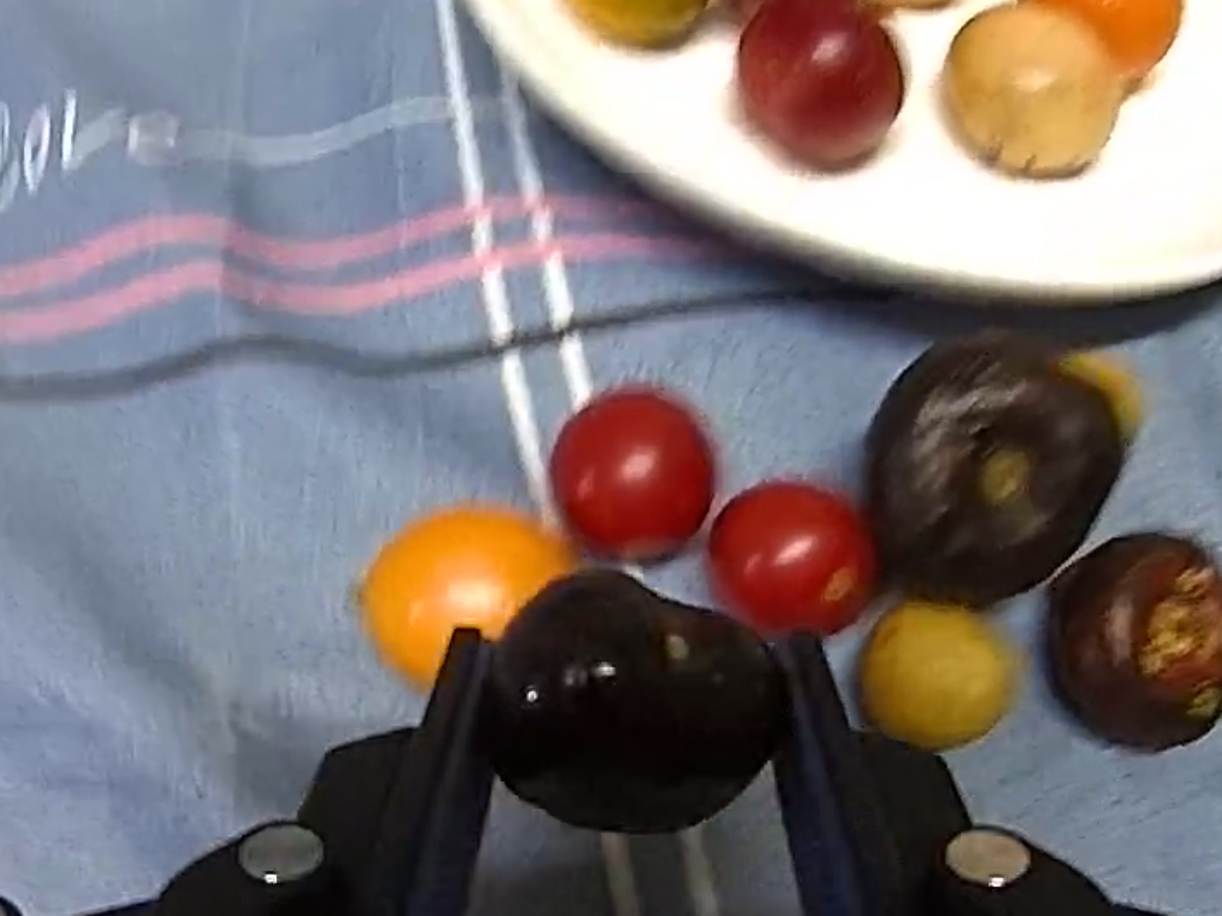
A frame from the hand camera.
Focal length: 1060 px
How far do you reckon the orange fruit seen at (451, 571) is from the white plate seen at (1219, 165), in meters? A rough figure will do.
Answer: 0.22 meters
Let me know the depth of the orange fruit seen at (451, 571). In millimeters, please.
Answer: 171 millimeters
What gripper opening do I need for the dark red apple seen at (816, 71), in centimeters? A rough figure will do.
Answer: 4 centimeters
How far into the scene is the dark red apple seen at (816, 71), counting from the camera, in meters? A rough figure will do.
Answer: 0.22 meters
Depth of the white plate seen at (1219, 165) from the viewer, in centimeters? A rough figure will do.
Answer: 25 centimeters
